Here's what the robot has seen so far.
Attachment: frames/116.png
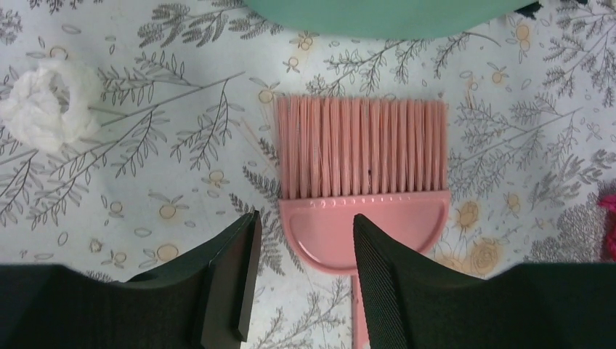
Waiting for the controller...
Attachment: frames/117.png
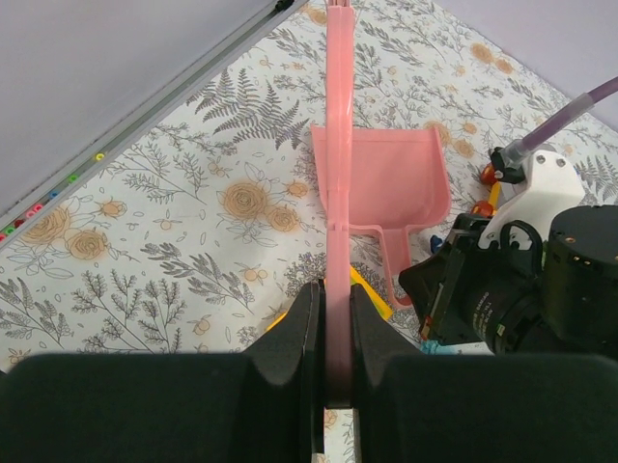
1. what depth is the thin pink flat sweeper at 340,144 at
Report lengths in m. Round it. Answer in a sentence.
The camera sees the thin pink flat sweeper at 340,144 at a depth of 0.13 meters.
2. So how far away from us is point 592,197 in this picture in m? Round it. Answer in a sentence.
Measured from the camera, point 592,197 is 0.54 meters away.
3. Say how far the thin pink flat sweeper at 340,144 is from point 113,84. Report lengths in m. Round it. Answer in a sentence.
The Euclidean distance from the thin pink flat sweeper at 340,144 to point 113,84 measures 0.37 meters.
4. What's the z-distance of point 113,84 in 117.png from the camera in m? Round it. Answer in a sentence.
Point 113,84 in 117.png is at a depth of 0.41 meters.
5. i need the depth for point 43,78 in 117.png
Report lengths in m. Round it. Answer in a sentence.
Along the camera's viewing axis, point 43,78 in 117.png is 0.34 meters out.
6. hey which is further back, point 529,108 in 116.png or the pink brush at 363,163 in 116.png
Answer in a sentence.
Seen from the camera, of point 529,108 in 116.png and the pink brush at 363,163 in 116.png the further one is point 529,108 in 116.png.
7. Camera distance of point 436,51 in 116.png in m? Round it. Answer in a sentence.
Point 436,51 in 116.png has a depth from the camera of 0.22 meters.
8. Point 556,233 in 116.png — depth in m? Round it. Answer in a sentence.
Seen from the camera, point 556,233 in 116.png lies at a depth of 0.27 meters.
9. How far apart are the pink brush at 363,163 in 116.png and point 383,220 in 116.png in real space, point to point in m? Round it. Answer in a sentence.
Measured point to point, the pink brush at 363,163 in 116.png and point 383,220 in 116.png are 0.04 meters apart.
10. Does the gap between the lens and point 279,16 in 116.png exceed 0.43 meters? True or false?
False
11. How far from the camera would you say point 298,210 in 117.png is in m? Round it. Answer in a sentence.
From where the picture was taken, point 298,210 in 117.png is about 0.43 meters away.
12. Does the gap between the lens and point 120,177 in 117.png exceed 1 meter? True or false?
False
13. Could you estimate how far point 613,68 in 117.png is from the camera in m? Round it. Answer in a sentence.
Point 613,68 in 117.png has a depth from the camera of 0.57 meters.
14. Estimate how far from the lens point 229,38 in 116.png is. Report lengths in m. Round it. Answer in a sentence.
In camera coordinates, point 229,38 in 116.png has a depth of 0.18 meters.
